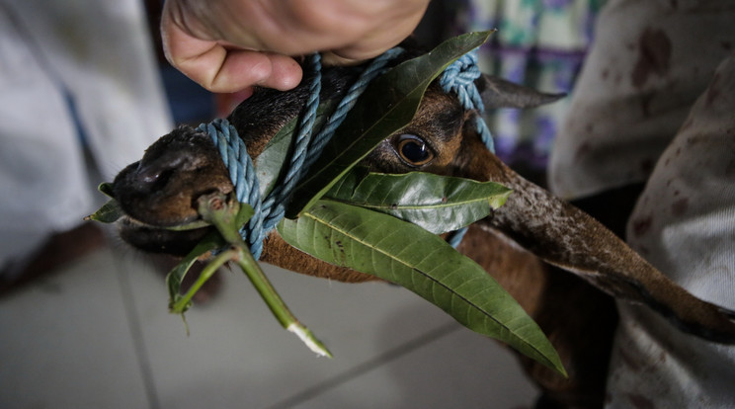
Does the camera see the green leaf at pixel <417, 271> from a shorter distance than the leaf stem at pixel <248, 265>? True or false? -> false
In three-dimensional space, how far apart are the green leaf at pixel <417, 271> and the leaf stem at pixel <248, 265>? Answer in cm. -> 9.2 centimetres
What's the spatial distance between the spot at <649, 245> and the spot at <213, 131>? Answer in cm. -> 28.6 centimetres
Is the separation between the spot at <649, 245> and the camera under 20 centimetres? True or false? -> false
If I'm looking through this camera, how far away is the spot at <671, 205>? Answer in cm. -> 37.1 centimetres
How much distance separates the camera from the spot at <718, 157>? Answer in cm. -> 35.3 centimetres
